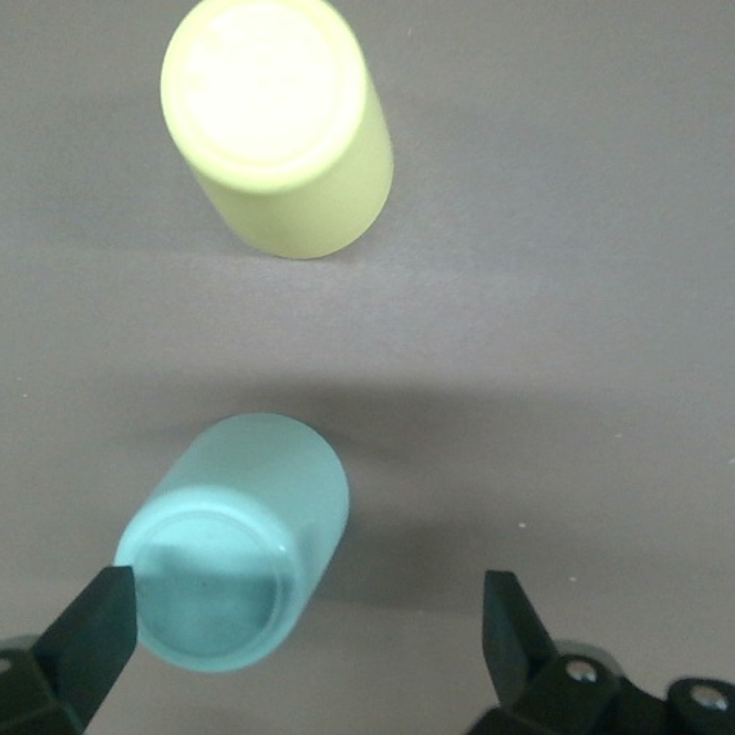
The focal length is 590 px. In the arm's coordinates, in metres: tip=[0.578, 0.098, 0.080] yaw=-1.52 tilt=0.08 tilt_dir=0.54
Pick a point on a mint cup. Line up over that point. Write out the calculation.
Mint cup: at (238, 561)
Going straight down, the gripper lands at: (316, 579)
Offset right in the image ≈ -0.021 m
Offset up in the image ≈ 0.009 m
Image right, in the arm's axes = (cos(yaw), sin(yaw)) = (cos(-1.52), sin(-1.52)) = (0.051, -0.999)
Image up, in the arm's axes = (-sin(yaw), cos(yaw)) = (0.999, 0.051)
Move = offset right * image right + offset up * image up = -0.021 * (0.051, -0.999) + 0.009 * (0.999, 0.051) = (0.008, 0.021) m
Target = tip + move = (0.578, 0.098) + (0.008, 0.021) = (0.586, 0.119) m
Length of the move = sqrt(0.008^2 + 0.021^2) = 0.022 m
Lined up before moving (within 0.02 m)? 0.022 >= 0.02, so no
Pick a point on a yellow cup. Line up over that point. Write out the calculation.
Yellow cup: at (277, 124)
Going straight down, the gripper lands at: (316, 579)
Offset right in the image ≈ -0.008 m
Offset up in the image ≈ 0.125 m
Image right, in the arm's axes = (cos(yaw), sin(yaw)) = (cos(-1.52), sin(-1.52)) = (0.051, -0.999)
Image up, in the arm's axes = (-sin(yaw), cos(yaw)) = (0.999, 0.051)
Move = offset right * image right + offset up * image up = -0.008 * (0.051, -0.999) + 0.125 * (0.999, 0.051) = (0.124, 0.014) m
Target = tip + move = (0.578, 0.098) + (0.124, 0.014) = (0.702, 0.112) m
Length of the move = sqrt(0.124^2 + 0.014^2) = 0.125 m
Lined up before moving (within 0.02 m)? 0.125 >= 0.02, so no
